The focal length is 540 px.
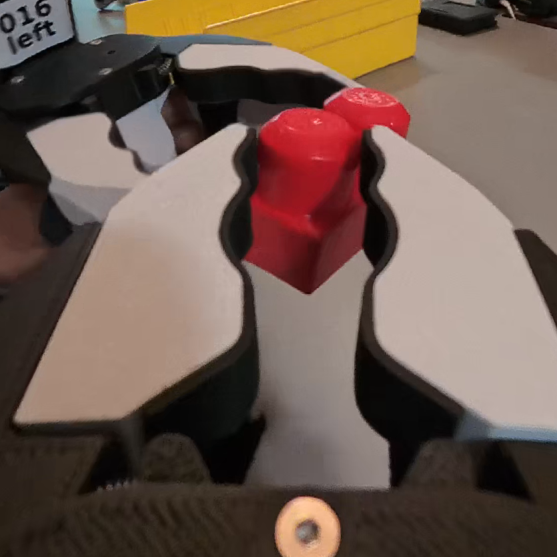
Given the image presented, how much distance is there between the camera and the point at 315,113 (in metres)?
0.132

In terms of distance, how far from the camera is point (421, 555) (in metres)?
0.055

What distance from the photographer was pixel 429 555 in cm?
5.5

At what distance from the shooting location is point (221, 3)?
0.641 m

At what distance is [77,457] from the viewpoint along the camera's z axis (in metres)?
0.067

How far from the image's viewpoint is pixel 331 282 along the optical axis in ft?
1.039
